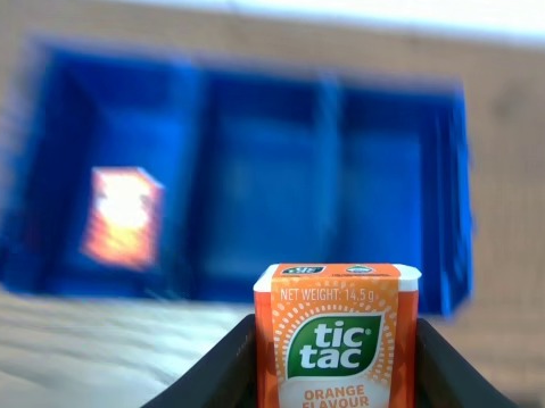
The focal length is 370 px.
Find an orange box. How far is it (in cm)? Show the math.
Location: (335, 309)
Opposite edges: (256, 335), (414, 335)
Apparent span = 414 - 256 = 158 px
True span ≈ 3.2 cm
Depth = focal length * true span / apparent span = 370 * 3.2 / 158 = 7.5 cm
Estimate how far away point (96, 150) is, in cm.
29.4
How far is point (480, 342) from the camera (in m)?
0.311
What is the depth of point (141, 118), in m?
0.308
